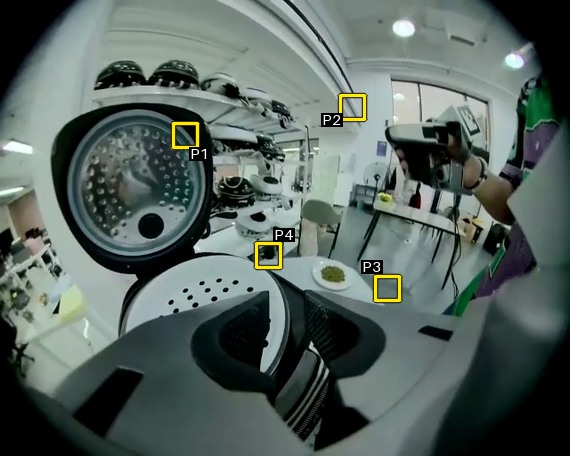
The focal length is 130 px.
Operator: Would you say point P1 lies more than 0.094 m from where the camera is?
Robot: Yep
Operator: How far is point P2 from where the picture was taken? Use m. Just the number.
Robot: 2.43
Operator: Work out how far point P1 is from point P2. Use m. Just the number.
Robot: 3.96
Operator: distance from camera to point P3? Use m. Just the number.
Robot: 1.29
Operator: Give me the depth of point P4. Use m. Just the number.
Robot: 1.81
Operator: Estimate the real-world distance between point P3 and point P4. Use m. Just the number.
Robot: 1.55
